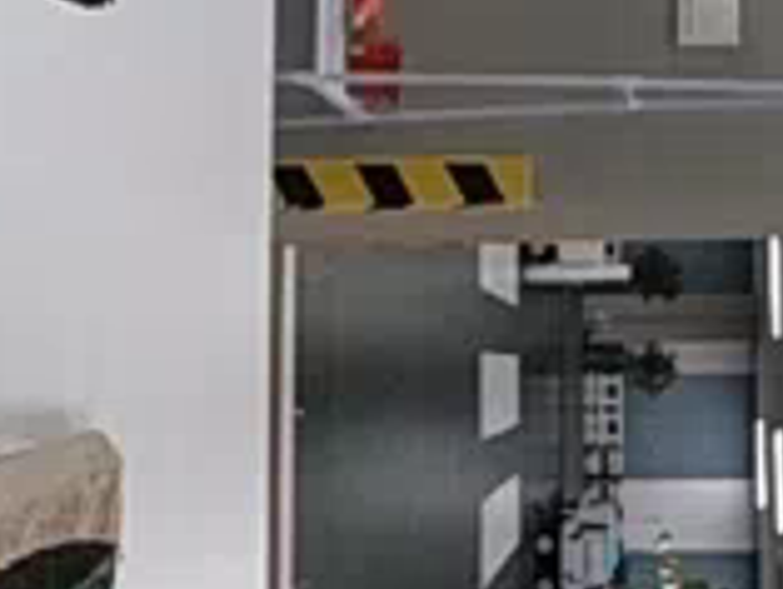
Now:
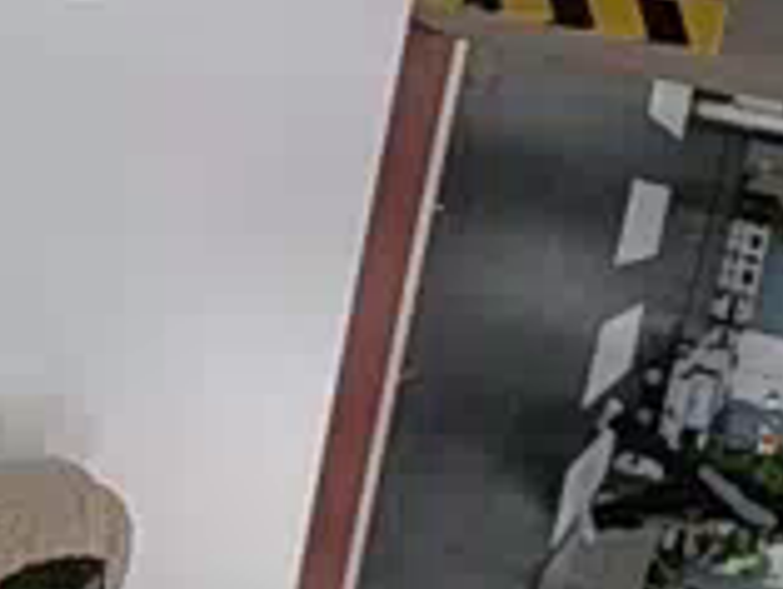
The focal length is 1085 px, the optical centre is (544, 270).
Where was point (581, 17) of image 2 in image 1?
[399, 196]
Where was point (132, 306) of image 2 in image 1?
[106, 419]
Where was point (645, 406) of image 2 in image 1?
[543, 577]
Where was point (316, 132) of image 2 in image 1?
[219, 272]
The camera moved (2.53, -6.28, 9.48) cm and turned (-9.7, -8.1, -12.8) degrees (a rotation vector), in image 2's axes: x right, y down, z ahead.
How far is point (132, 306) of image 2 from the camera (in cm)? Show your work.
In image 1: (106, 419)
Lens distortion: small
Without the rotation = (106, 419) rotated by (9.7, 8.1, 12.8) degrees = (275, 154)
Shift in y = 154 − 306 = -152 px
Pixels from centre = 154 − 270 = -116 px
Depth = (focal length × move down − pixels from centre × move ahead) ÷ shift = (1085 × (-6.28) − (-116) × 9.48) ÷ (-152) = (-6813.8 − (-1099.68)) ÷ (-152) = -5714.12 ÷ (-152) = 37.6 cm
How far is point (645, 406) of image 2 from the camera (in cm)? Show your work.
In image 1: (543, 577)
Lens distortion: small
Without the rotation = (543, 577) rotated by (9.7, 8.1, 12.8) degrees = (648, 398)
Shift in y = 398 − 406 = -8 px, too small to triangulate
Depth by eye ≈ 957.5 cm
